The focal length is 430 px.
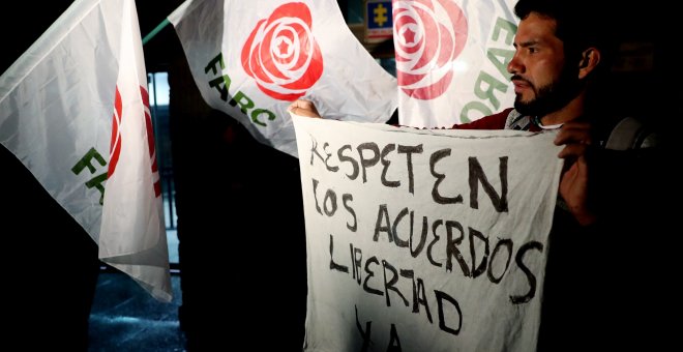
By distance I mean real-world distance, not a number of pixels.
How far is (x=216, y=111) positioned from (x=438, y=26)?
251 centimetres

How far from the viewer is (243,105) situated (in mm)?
2986

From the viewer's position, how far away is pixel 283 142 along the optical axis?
3037 mm

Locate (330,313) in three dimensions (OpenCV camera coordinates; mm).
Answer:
(-58, 731, 2297)

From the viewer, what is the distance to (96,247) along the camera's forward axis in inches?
158

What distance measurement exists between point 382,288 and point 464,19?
1.71 metres

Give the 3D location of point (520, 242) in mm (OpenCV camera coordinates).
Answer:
(686, 257, 1655)

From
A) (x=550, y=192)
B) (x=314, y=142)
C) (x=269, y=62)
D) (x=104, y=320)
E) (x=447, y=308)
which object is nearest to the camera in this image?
(x=550, y=192)

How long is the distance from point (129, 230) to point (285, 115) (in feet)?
3.96

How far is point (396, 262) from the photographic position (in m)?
2.04

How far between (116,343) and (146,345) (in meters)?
0.34

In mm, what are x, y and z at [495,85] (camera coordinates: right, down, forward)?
(944, -556, 2646)

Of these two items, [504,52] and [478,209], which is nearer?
[478,209]

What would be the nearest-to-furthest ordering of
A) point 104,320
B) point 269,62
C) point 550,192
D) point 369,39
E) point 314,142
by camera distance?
point 550,192
point 314,142
point 269,62
point 369,39
point 104,320

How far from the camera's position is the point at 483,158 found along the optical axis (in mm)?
1733

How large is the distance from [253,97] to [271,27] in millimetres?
489

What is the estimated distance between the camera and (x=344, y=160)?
216 centimetres

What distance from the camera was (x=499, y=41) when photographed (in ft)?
8.56

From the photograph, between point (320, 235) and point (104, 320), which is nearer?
point (320, 235)

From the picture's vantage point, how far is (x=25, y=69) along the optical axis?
8.80 ft

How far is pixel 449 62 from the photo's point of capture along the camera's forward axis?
2713 millimetres

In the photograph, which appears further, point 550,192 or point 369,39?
point 369,39

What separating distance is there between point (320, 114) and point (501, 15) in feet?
4.18
